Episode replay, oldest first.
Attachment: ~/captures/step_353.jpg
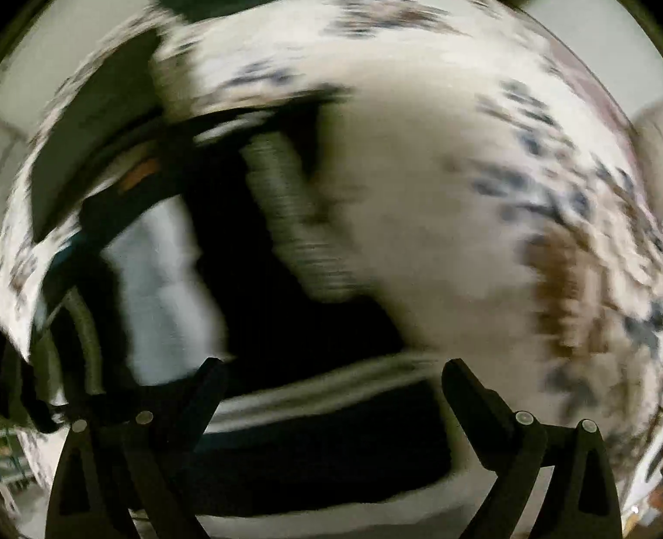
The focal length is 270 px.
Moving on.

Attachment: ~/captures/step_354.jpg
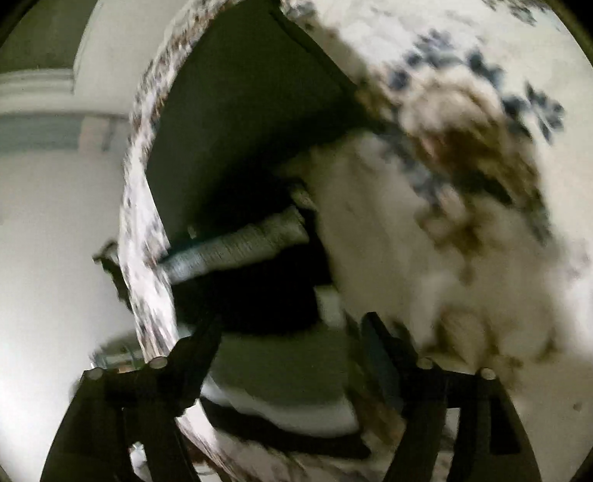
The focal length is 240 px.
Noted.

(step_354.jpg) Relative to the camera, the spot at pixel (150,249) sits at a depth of 0.483 meters.
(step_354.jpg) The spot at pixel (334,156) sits 0.186 meters from the camera.
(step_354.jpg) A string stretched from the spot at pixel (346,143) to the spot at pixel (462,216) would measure 0.107 meters.
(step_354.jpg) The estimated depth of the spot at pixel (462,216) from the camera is 0.131 meters.
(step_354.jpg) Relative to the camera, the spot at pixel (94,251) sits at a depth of 1.288 meters.
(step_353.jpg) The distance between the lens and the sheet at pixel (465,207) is 0.197 meters.
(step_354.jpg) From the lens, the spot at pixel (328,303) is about 0.193 meters away.
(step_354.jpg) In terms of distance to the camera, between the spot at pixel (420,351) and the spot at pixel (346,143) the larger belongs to the spot at pixel (346,143).
